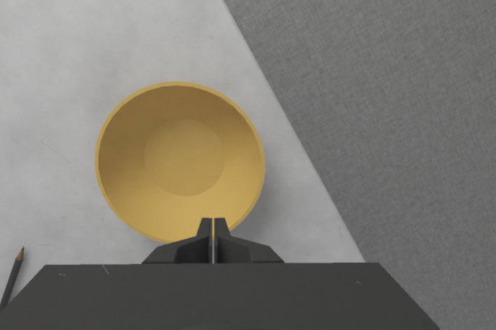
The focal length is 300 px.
sideways + vertical offset from gripper axis to the bowl at pixel x=178, y=160
A: left by 31 mm / up by 11 mm
B: right by 31 mm / up by 11 mm
Answer: A
Estimate how much forward motion is left before the fingertips draw level with the bowl at pixel x=178, y=160.
A: 119 mm
B: 238 mm
Answer: A
In the approach direction, what's the distance between the fingertips and the pencil at pixel x=11, y=281?
A: 123 mm
B: 248 mm
C: 61 mm
D: 499 mm
Answer: A
What's the sideways correction so the jaws line up with the pencil at pixel x=11, y=281?
A: left by 203 mm
B: right by 203 mm
Answer: A
What planar move lines the claw up with the spot at x=208, y=92, no forward motion?
A: left by 3 mm / up by 71 mm
B: left by 3 mm / down by 71 mm
Answer: A
Tell me how much farther the gripper must advance to line up with the spot at x=118, y=162.
A: 49 mm
B: 105 mm
C: 23 mm
Answer: B
What's the horizontal offset of the spot at x=70, y=37 from the tool tip in this view?
A: right by 116 mm
B: left by 116 mm
Answer: B
